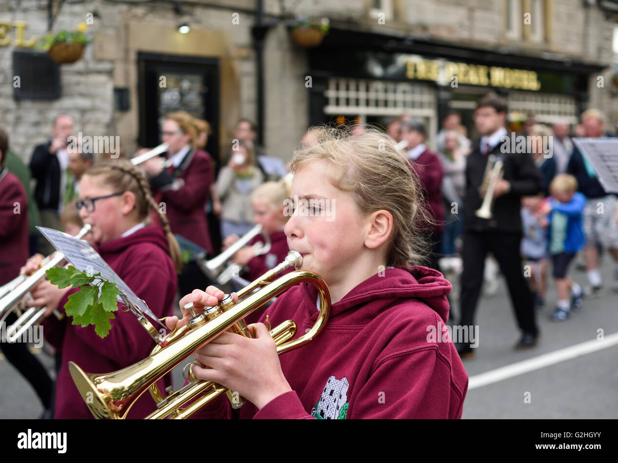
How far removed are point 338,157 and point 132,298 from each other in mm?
671

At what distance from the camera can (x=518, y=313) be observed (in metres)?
6.32

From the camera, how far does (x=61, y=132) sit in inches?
302

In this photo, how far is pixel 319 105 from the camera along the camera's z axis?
1201cm

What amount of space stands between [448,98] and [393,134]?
6110mm

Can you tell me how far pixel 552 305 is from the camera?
8.35m

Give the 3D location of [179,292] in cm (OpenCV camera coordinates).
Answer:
(-134, 63, 702)

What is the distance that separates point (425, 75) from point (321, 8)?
10.3 feet

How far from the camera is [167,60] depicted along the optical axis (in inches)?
392

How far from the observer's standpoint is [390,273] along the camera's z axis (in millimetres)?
1897

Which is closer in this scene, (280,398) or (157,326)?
(280,398)

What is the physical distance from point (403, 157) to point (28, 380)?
11.7 feet

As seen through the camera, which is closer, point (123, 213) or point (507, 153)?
point (123, 213)

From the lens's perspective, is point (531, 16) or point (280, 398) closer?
point (280, 398)

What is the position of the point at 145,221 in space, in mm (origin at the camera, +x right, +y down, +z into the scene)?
(-766, -46, 3199)

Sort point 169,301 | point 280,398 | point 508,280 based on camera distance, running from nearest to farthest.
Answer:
point 280,398, point 169,301, point 508,280

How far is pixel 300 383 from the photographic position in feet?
6.02

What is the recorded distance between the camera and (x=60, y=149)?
762 cm

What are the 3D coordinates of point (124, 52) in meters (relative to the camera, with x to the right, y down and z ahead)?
(-2.58, -2.51, 9.56)

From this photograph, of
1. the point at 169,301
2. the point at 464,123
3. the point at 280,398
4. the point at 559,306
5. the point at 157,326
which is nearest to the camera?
the point at 280,398

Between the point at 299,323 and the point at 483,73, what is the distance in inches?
590

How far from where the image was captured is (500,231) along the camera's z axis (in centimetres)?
620

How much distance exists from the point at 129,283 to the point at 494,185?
4.22 m
